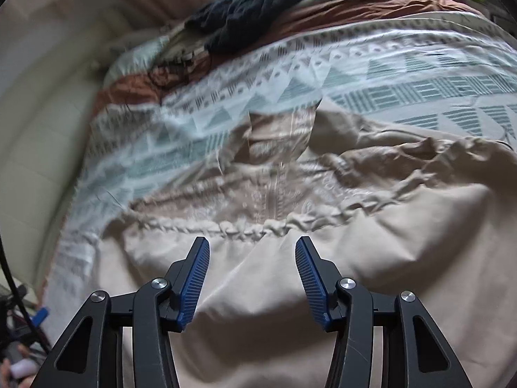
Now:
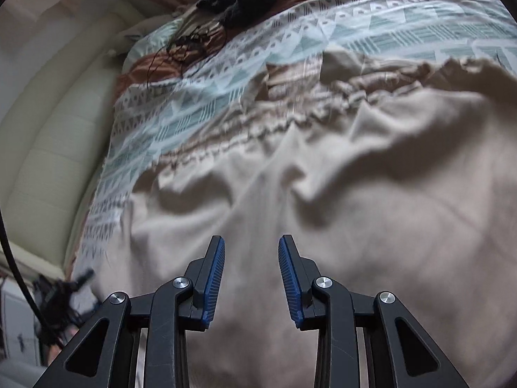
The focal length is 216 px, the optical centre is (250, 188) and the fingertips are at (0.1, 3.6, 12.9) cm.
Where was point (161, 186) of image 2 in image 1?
[127, 248]
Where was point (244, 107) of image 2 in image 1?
[222, 166]
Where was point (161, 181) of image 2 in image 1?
[127, 241]
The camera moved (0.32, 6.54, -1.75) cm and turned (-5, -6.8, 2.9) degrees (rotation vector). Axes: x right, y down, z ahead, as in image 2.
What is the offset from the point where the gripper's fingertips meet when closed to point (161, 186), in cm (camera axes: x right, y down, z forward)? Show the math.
In image 1: (127, 248)
Lens distortion: too large to triangulate
Estimated depth ≈ 31.9 cm
Right of the camera ≈ -13.9 cm
Down from the camera ≈ -0.3 cm
From the fingertips = (right, down, depth) − fingertips = (-13.9, -0.3, 31.9) − (0.1, 3.6, 12.9) = (-14.0, -3.9, 19.0) cm
Between the fingers? no
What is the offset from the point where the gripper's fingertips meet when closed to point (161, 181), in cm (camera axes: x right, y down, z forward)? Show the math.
In image 1: (127, 241)
Lens distortion: too large to triangulate
Estimated depth ≈ 32.6 cm
Right of the camera ≈ -14.3 cm
Down from the camera ≈ -1.1 cm
From the fingertips = (right, down, depth) − fingertips = (-14.3, -1.1, 32.6) − (0.1, 3.6, 12.9) = (-14.4, -4.7, 19.7) cm
Between the fingers? no
